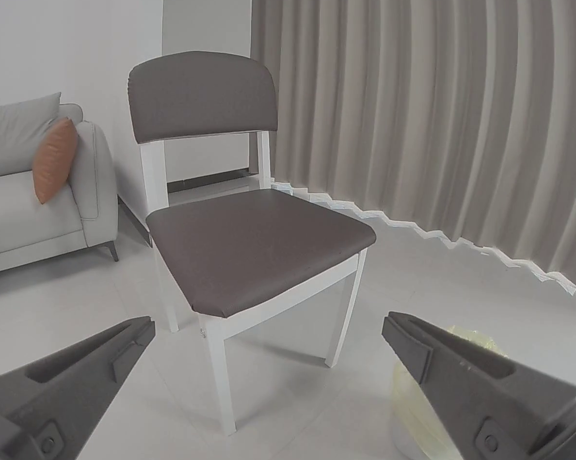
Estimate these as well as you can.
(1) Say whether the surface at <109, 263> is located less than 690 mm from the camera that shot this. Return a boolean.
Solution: false
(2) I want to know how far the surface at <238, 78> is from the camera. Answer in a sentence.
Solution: The estimated depth of the surface at <238, 78> from the camera is 512 mm.
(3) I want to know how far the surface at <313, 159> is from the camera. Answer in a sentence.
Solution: The z-distance from the camera to the surface at <313, 159> is 1793 mm.
